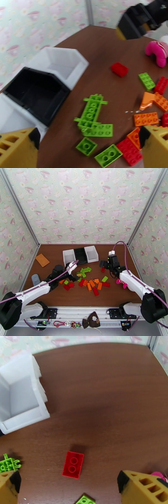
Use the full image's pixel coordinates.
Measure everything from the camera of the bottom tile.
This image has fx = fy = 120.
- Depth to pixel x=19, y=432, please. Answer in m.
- Estimated at 0.244 metres.
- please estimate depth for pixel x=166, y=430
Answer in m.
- About 0.229 metres.
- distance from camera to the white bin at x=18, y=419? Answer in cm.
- It's 21.1 centimetres away.
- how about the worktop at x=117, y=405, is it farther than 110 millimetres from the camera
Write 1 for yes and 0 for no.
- 1
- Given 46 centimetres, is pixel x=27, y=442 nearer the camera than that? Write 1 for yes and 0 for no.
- 1
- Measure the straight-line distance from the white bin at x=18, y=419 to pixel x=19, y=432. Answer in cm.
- Straight line: 5.0 centimetres.
